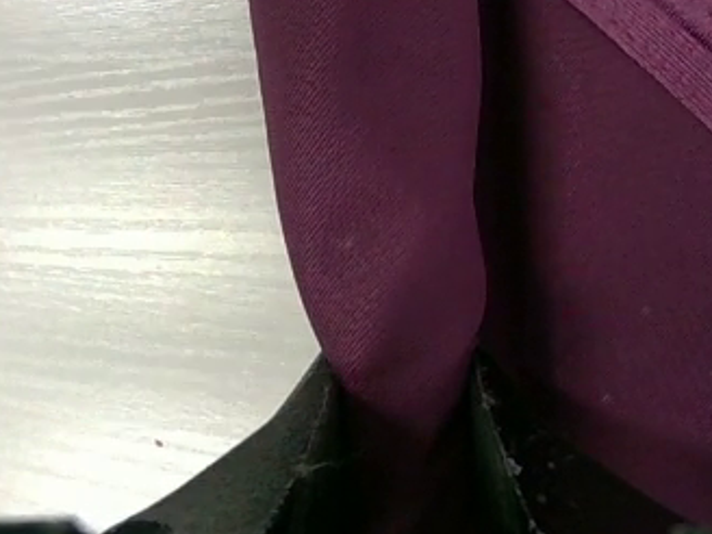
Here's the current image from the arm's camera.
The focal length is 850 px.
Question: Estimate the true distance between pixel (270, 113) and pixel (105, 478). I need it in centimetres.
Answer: 12.1cm

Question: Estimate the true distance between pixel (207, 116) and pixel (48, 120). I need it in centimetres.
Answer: 4.9cm

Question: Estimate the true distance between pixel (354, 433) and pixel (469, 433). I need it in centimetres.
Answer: 1.9cm

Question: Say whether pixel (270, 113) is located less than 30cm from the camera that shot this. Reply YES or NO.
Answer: YES

